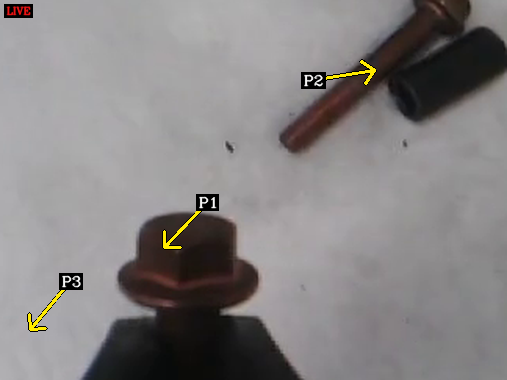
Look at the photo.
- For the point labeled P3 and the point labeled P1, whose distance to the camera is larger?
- the point labeled P3
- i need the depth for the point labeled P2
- 27.2 centimetres
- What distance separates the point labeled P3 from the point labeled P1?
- 17.0 centimetres
